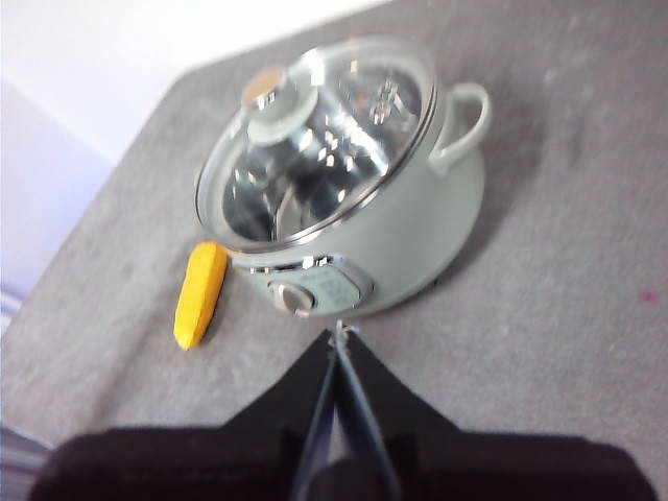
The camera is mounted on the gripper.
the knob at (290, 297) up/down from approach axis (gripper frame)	Down: 99 millimeters
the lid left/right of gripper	Left
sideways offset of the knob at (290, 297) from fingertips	Left: 40 millimeters
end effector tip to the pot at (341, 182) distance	391 millimeters
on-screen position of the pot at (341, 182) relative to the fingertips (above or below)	Above
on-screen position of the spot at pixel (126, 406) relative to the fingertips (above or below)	Below
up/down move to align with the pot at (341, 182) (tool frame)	Down: 45 millimeters
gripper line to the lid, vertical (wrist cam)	Up: 14 millimeters
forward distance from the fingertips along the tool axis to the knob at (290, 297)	218 millimeters
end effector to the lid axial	381 millimeters
